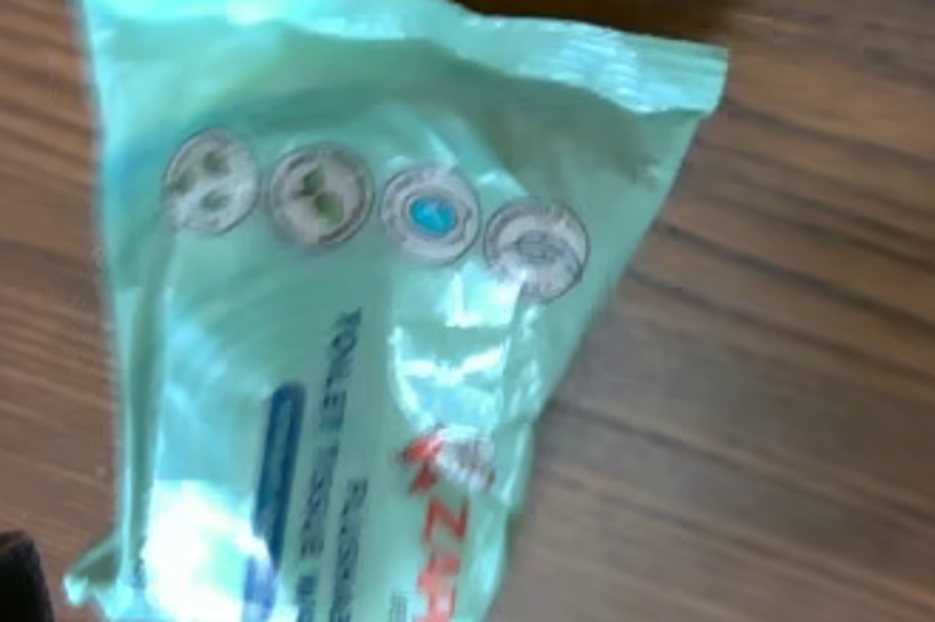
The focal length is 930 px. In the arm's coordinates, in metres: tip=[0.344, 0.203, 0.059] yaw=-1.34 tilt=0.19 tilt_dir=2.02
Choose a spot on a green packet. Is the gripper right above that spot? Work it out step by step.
Green packet: at (390, 166)
Spot straight below the gripper: (541, 381)
Error right in the picture ≈ -0.020 m
Error up in the picture ≈ 0.030 m
Picture right, in the arm's axes = (cos(yaw), sin(yaw)) = (cos(-1.34), sin(-1.34)) = (0.229, -0.973)
Picture up, in the arm's axes = (-sin(yaw), cos(yaw)) = (0.973, 0.229)
Move = error right × picture right + error up × picture up = -0.020 × (0.229, -0.973) + 0.030 × (0.973, 0.229) = (0.025, 0.026) m
Goal = tip + move = (0.344, 0.203) + (0.025, 0.026) = (0.369, 0.229) m
Length of the move = √(0.025² + 0.026²) = 0.036 m
Lined up (within 0.02 m)? 0.036 ≥ 0.02, so no
